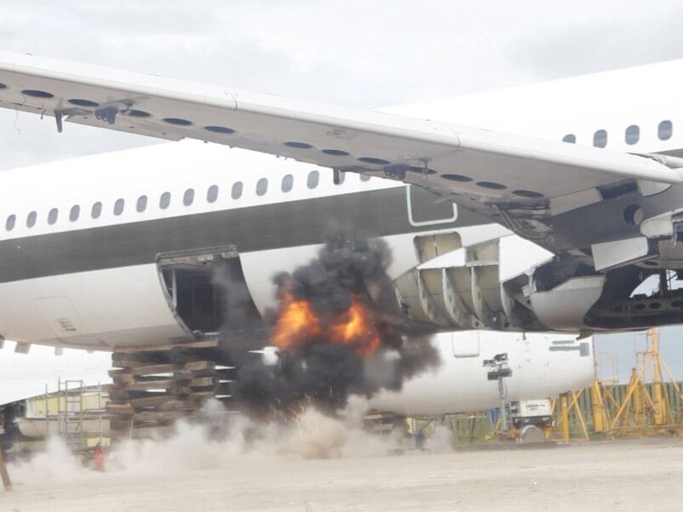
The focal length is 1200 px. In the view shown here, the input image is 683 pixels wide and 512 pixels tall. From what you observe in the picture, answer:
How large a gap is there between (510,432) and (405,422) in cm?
269

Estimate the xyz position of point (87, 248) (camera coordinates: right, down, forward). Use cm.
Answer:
(-449, -14, 2125)

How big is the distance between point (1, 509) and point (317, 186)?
317 inches

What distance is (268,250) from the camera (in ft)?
63.2

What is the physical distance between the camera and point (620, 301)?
1712 centimetres

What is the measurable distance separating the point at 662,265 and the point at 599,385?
892 inches

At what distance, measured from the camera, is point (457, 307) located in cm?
1828

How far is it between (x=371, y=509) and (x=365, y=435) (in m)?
15.3

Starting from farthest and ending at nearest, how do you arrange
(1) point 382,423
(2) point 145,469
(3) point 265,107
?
(1) point 382,423, (2) point 145,469, (3) point 265,107

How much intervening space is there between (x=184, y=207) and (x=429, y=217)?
15.2ft

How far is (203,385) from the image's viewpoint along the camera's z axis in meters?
21.5

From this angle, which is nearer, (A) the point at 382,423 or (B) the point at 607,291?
(B) the point at 607,291

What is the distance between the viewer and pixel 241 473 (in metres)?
16.8

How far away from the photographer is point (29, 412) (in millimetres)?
35969

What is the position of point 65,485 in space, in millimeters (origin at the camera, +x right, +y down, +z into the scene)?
(-3844, 3186, 16719)

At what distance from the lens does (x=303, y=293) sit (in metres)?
19.2

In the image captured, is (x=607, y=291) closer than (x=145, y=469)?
Yes

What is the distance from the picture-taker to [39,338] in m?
23.2

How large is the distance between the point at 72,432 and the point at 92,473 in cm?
1008

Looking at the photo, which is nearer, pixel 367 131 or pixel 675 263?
pixel 367 131

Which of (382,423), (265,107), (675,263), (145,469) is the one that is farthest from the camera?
(382,423)

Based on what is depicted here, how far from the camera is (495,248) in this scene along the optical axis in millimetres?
17438

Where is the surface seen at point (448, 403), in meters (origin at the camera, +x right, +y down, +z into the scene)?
(2.49, 3.43, 27.95)
